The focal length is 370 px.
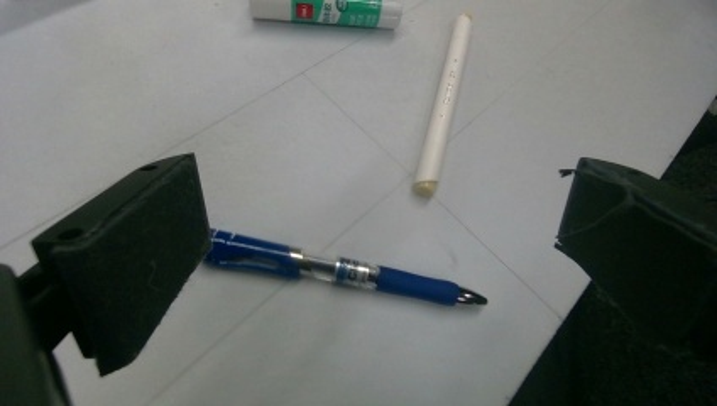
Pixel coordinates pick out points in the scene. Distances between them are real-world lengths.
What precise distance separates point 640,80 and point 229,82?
29.4cm

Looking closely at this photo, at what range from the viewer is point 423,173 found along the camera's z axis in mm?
196

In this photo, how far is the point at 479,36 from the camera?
26.5 cm

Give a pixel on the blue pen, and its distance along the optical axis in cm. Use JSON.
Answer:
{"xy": [339, 273], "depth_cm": 16.8}

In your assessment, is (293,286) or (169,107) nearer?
(293,286)

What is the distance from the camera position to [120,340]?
63 millimetres

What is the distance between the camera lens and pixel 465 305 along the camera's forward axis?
0.179m

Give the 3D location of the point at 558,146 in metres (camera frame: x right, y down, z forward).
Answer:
(0.128, -0.036, 0.233)

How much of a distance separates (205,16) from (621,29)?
1.050 feet

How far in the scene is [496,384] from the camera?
165 millimetres

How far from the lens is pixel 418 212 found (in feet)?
0.645

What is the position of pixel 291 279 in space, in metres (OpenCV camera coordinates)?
(-0.031, 0.036, 0.171)

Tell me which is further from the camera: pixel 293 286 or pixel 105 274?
pixel 293 286

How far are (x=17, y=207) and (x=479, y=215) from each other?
0.224m

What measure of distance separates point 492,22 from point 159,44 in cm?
23.1

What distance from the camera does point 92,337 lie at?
0.060 meters

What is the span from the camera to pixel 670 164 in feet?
0.798

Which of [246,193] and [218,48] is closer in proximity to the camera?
[246,193]
